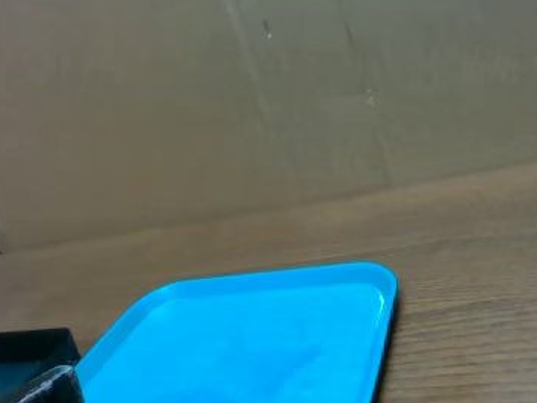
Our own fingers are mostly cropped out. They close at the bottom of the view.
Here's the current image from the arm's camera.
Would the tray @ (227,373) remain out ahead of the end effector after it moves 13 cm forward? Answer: Yes.
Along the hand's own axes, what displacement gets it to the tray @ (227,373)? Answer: Left by 7.5 cm, down by 21.5 cm and forward by 24.1 cm.
